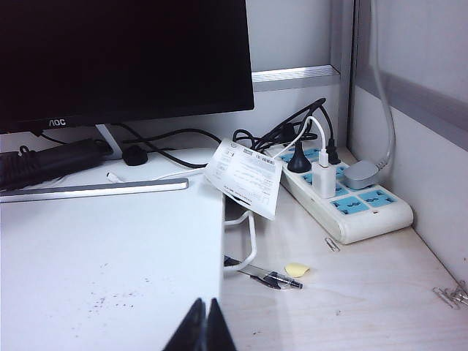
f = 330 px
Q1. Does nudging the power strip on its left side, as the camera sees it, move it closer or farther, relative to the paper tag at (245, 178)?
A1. farther

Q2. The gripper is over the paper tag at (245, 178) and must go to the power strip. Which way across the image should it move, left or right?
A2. right

